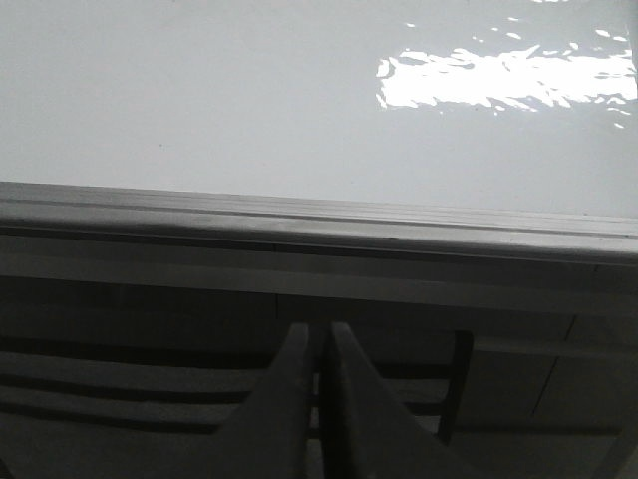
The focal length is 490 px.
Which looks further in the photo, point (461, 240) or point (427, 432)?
point (461, 240)

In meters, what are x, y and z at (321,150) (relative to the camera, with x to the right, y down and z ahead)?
(0.001, -0.035, 0.246)

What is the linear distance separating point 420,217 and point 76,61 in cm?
19.5

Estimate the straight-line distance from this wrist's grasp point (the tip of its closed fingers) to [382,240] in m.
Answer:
0.121

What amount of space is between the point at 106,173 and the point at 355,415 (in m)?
0.215

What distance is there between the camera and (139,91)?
0.256 metres

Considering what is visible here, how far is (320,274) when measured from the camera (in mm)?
253

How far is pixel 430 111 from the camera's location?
246mm

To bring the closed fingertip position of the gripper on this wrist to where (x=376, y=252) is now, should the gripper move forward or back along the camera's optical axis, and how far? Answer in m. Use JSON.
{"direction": "forward", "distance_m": 0.121}

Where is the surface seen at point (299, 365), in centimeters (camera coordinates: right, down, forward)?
(-0.4, 2.7, 9.1)

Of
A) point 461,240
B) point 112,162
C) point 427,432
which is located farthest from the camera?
point 112,162

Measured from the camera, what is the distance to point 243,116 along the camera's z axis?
0.251 m

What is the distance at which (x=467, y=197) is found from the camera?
0.783 feet

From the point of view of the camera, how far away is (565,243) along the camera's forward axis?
0.748 ft

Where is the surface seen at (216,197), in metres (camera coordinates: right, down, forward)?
(-0.051, -0.011, 0.246)

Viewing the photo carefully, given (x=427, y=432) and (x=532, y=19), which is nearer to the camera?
(x=427, y=432)

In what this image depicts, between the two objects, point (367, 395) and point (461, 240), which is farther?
point (461, 240)

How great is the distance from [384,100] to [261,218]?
0.280ft

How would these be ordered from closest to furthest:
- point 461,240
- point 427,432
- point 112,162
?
point 427,432, point 461,240, point 112,162

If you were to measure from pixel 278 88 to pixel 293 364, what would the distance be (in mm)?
187

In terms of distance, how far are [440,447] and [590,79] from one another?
232 millimetres

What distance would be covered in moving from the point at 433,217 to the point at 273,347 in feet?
0.567

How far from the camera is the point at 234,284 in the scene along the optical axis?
0.895ft

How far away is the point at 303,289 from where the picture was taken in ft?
0.890

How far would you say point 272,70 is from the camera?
25.3 centimetres

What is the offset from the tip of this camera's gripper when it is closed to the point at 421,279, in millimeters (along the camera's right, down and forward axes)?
(52, -3, 133)

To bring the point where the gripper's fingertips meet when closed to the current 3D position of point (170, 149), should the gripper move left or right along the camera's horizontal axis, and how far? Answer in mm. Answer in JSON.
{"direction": "left", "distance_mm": 75}
